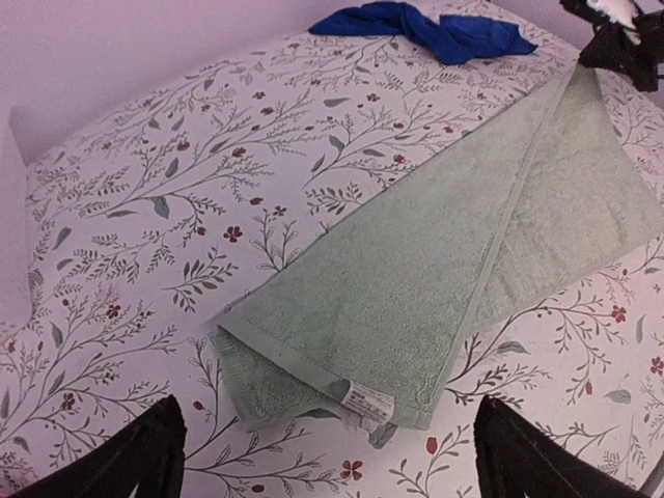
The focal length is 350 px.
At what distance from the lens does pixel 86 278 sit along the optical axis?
0.283m

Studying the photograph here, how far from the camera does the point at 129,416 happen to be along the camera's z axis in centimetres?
21.5

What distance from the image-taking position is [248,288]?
0.270m

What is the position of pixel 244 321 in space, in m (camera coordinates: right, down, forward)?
(-0.063, 0.058, 0.255)

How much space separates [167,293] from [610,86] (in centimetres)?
70.4

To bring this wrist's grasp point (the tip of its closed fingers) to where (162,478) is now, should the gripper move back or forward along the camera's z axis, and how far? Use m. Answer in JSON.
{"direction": "back", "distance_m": 0.017}

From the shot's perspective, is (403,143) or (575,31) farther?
(575,31)

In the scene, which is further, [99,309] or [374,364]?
[99,309]

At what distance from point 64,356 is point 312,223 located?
255 millimetres

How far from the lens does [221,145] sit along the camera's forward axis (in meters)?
0.365

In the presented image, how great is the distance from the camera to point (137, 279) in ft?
0.918

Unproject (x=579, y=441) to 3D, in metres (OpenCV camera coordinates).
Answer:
(0.181, 0.143, 0.183)

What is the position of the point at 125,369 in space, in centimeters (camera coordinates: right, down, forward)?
(-16.1, 10.0, 23.5)

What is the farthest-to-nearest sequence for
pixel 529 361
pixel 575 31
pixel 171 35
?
1. pixel 575 31
2. pixel 171 35
3. pixel 529 361

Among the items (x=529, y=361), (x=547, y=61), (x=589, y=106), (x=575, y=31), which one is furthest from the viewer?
(x=575, y=31)

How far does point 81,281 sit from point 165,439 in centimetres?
27.9

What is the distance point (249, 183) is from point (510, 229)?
24.7cm

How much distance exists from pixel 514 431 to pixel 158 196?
355mm

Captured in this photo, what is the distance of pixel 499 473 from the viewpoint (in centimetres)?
7.7

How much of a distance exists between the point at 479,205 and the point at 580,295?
12.2 centimetres

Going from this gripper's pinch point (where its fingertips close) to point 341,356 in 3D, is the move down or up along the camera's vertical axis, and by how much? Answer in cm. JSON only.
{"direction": "down", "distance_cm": 2.7}

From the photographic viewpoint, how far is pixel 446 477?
185mm

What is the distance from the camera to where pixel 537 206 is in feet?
0.975

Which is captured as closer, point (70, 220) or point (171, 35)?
point (70, 220)

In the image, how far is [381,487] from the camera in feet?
0.611

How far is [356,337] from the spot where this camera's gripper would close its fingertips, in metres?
0.152

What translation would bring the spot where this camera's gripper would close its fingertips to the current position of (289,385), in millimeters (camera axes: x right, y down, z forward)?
(-27, 45, 134)
